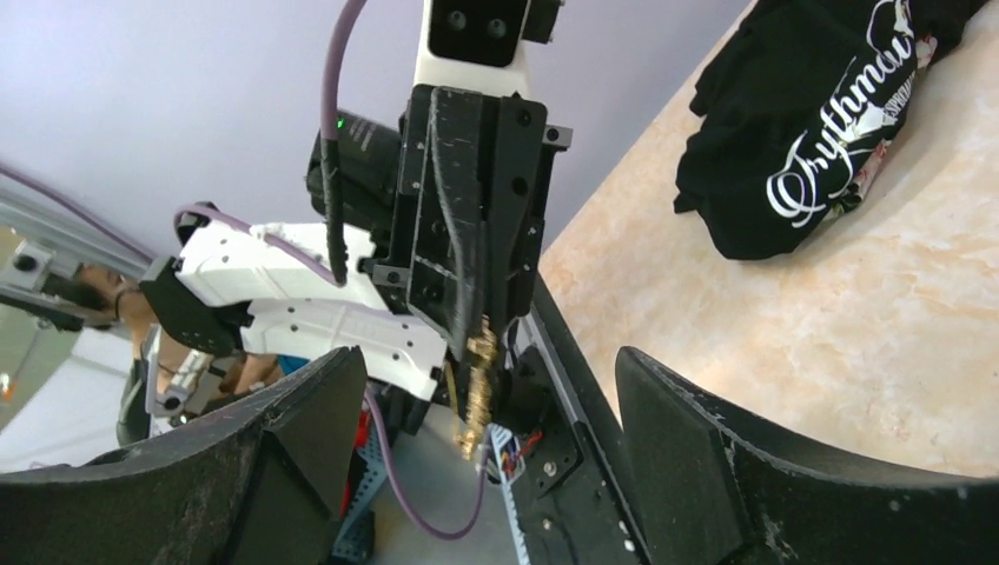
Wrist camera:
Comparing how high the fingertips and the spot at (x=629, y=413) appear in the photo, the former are higher.
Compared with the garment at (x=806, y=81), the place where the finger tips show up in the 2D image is lower.
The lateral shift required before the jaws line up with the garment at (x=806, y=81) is 0.27 meters right.
